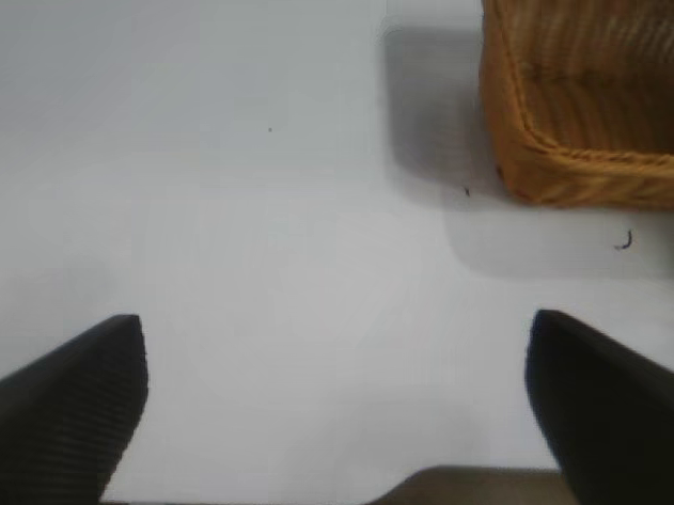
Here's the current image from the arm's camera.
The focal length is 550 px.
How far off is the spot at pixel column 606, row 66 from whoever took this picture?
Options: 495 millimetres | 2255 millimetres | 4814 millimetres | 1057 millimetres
495 millimetres
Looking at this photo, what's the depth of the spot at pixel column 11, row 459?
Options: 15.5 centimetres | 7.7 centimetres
7.7 centimetres
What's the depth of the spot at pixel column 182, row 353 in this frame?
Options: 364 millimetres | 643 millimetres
364 millimetres
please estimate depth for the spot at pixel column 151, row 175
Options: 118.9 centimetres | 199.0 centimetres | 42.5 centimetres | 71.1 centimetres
42.5 centimetres
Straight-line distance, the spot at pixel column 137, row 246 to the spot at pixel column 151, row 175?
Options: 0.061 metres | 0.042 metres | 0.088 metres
0.061 metres
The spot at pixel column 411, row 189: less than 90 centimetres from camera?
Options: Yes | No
Yes
